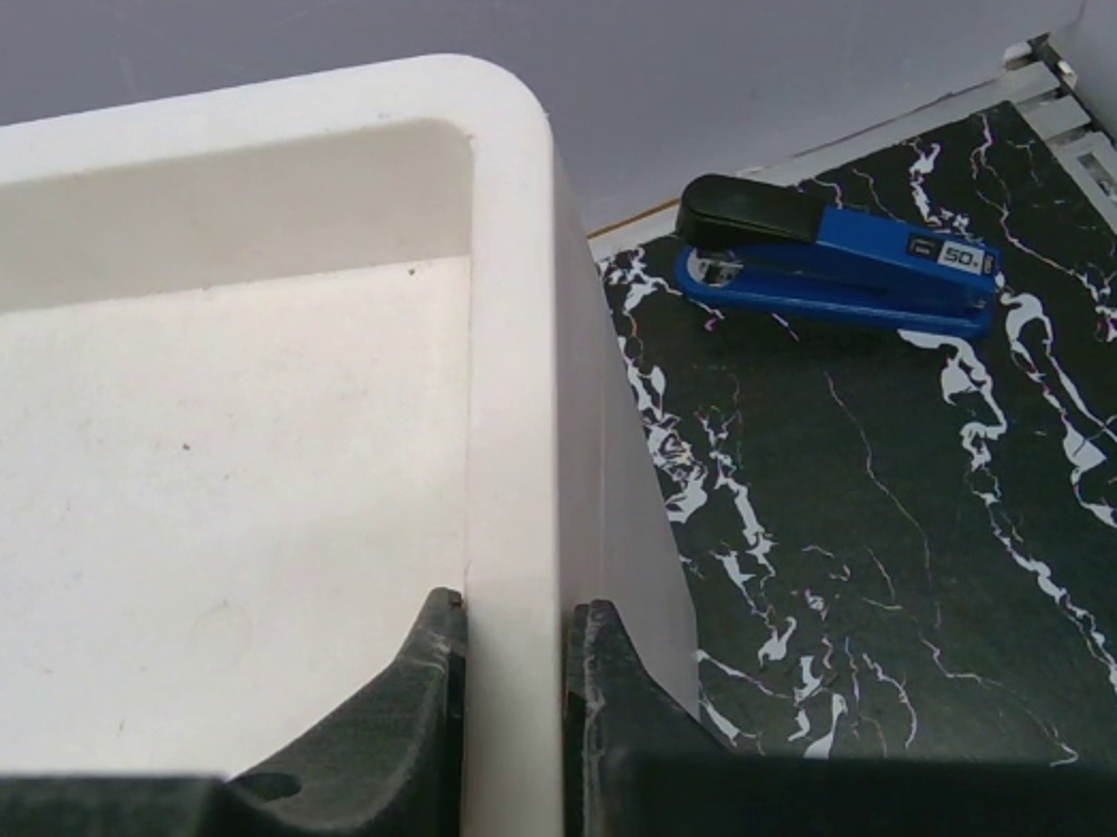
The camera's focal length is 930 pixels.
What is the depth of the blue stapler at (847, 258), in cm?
42.5
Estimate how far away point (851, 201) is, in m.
0.48
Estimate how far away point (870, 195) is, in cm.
48.5
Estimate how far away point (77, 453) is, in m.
0.19
